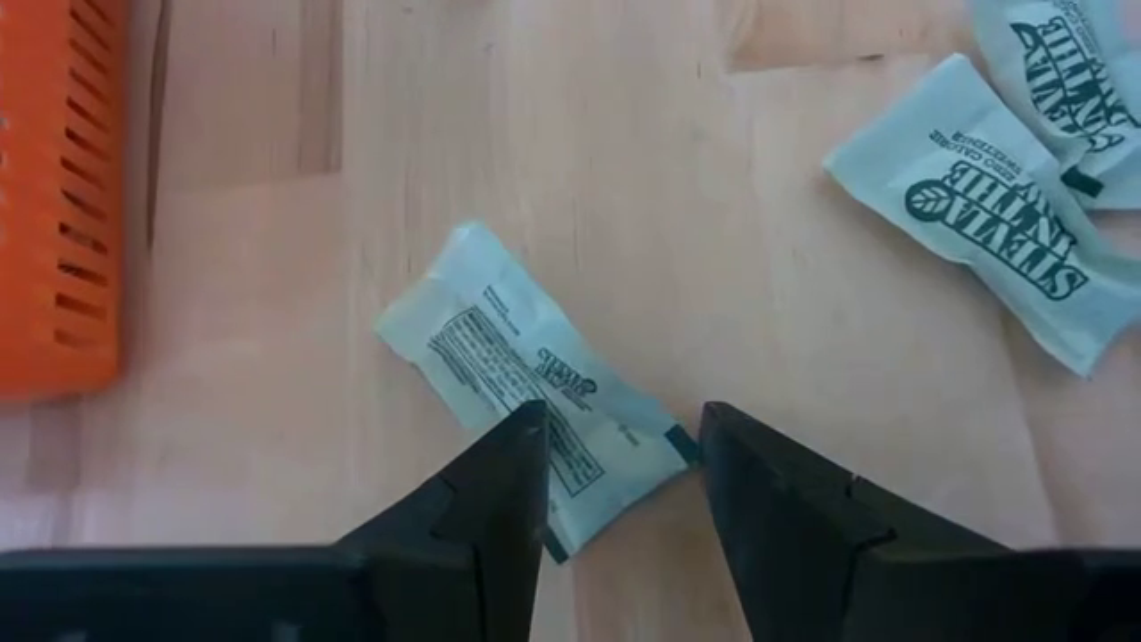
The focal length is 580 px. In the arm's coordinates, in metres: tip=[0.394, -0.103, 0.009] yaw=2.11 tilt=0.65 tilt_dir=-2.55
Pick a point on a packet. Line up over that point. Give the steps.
Packet: at (532, 378)
Where the gripper would land: (628, 427)
Gap right in the image ~ -0.019 m
Gap up in the image ~ 0.010 m
Image right, in the arm's axes = (cos(yaw), sin(yaw)) = (cos(2.11), sin(2.11)) = (-0.513, 0.858)
Image up, in the arm's axes = (-sin(yaw), cos(yaw)) = (-0.858, -0.513)
Move = gap right * image right + gap up * image up = -0.019 * (-0.513, 0.858) + 0.010 * (-0.858, -0.513) = (0.001, -0.021) m
New position = tip + move = (0.394, -0.103) + (0.001, -0.021) = (0.395, -0.124) m
Distance to move = sqrt(0.001**2 + (-0.021)**2) = 0.021 m
Lined up before moving (within 0.02 m)? 0.021 >= 0.02, so no
